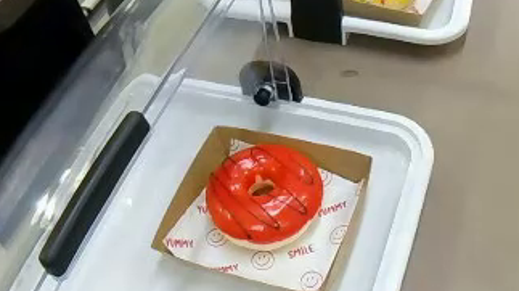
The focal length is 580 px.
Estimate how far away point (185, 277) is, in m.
0.45
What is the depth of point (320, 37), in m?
0.60
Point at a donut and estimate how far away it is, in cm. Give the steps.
Position in the image: (264, 193)
Endpoints: (225, 235), (304, 155)
Size in the image = √((304 − 225)² + (235 − 155)²) = 112 px
Actual size ≈ 9.2 cm
Distance = focal length × actual size ÷ size in the image = 580 × 9.2 ÷ 112 = 47.6 cm
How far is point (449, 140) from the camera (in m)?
0.52
